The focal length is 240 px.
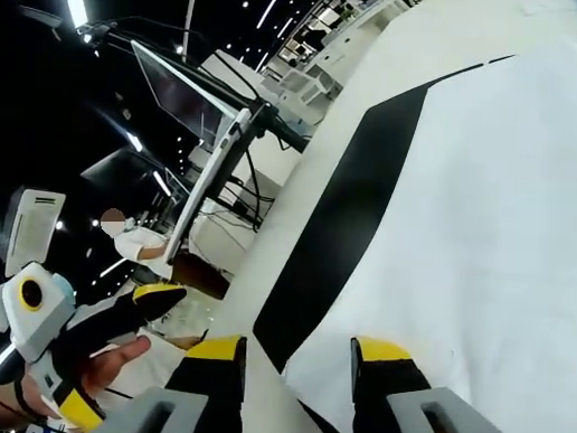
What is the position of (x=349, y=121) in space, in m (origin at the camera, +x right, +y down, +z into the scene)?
(0.091, -0.146, 0.332)

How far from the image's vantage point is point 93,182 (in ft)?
3.60

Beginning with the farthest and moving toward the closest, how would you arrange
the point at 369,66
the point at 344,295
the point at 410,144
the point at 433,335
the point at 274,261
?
the point at 369,66
the point at 274,261
the point at 410,144
the point at 344,295
the point at 433,335

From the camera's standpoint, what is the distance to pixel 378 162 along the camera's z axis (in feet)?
0.67

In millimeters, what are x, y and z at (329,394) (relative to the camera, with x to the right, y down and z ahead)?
(23, 100, 104)

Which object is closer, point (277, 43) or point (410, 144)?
point (410, 144)

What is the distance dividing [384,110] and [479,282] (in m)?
0.24

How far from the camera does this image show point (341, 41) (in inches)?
79.52

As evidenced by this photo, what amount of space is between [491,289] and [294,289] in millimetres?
164

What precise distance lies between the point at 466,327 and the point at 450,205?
2.74 inches

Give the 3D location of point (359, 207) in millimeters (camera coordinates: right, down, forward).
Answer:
(59, -8, 192)

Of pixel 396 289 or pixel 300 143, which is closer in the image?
pixel 396 289

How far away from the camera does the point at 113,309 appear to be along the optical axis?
0.14 m

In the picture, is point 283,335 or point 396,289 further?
point 283,335

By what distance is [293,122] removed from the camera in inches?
143.33

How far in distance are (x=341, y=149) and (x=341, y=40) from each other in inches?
102.33

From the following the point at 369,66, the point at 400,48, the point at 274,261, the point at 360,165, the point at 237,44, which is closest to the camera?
the point at 360,165

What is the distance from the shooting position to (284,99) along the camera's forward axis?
321.8 cm

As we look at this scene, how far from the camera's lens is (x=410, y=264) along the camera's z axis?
0.12 m

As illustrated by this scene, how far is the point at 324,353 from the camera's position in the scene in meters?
0.13

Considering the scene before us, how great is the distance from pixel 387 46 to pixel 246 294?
1.979ft

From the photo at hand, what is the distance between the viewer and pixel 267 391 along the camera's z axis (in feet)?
0.50

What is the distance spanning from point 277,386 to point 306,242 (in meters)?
0.14
